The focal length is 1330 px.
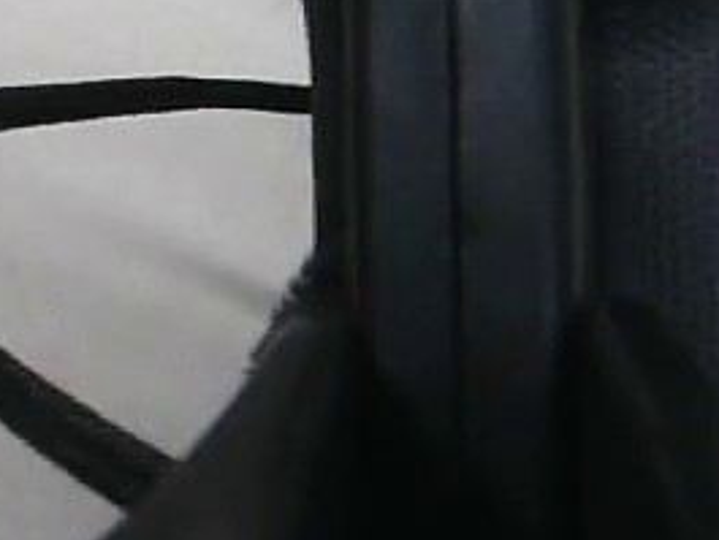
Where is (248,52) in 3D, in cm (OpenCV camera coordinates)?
(-2.8, -5.3, 32.7)

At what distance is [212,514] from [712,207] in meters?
0.068

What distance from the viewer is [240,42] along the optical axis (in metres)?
0.327

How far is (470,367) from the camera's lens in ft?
0.361

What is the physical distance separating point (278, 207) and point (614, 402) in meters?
0.231

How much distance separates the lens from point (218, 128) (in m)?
0.329

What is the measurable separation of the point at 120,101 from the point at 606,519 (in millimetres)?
246

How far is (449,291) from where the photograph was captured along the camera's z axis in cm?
11.0

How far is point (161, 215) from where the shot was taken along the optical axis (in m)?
0.332

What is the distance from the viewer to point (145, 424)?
0.335 metres

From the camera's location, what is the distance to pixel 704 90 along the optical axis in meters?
0.132

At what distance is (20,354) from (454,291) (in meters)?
0.247

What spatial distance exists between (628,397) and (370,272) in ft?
0.079

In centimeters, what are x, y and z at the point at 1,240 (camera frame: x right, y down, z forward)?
(-8.9, -0.8, 33.9)

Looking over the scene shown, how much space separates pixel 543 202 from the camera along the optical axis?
0.359ft

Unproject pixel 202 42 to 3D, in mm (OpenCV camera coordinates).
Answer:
(-39, -56, 329)

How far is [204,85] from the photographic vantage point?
329mm
